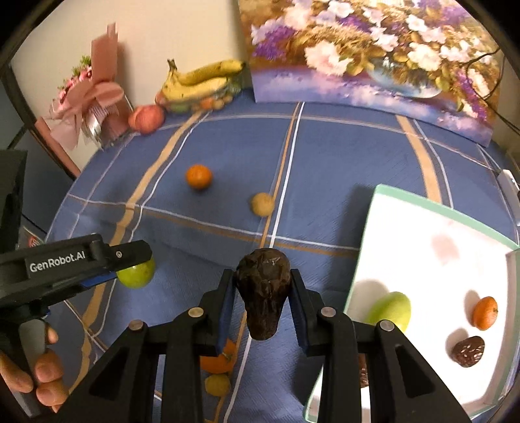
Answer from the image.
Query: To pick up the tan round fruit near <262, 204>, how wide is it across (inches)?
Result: around 1.0 inches
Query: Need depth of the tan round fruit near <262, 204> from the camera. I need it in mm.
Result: around 207 millimetres
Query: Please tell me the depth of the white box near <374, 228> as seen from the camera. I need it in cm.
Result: around 18.4 centimetres
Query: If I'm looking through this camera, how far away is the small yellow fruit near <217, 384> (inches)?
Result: around 4.8 inches
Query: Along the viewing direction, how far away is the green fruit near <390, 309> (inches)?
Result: around 4.6 inches
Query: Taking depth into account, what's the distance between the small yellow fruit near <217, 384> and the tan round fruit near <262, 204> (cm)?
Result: around 17.9 centimetres
